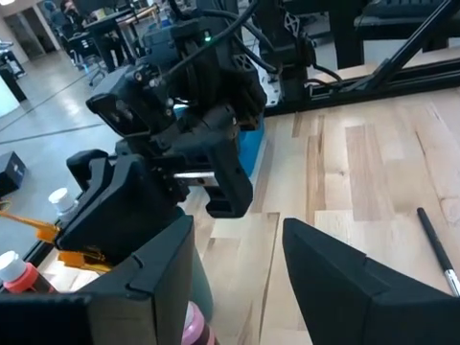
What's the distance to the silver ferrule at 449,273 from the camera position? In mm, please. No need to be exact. 272
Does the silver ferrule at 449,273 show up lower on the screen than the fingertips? yes
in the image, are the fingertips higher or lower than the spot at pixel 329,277 higher
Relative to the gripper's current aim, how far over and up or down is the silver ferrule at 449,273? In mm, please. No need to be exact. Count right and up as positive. [+201, -119]
